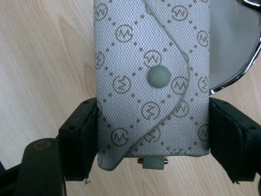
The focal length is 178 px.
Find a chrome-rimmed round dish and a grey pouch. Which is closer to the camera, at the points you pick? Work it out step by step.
Chrome-rimmed round dish: at (235, 40), depth ≈ 13.2 cm
Grey pouch: at (151, 82), depth ≈ 8.2 cm
Comparison: 8.2 < 13.2
Answer: grey pouch
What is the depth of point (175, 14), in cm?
8.2
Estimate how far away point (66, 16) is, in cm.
19.4
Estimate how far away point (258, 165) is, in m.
0.068
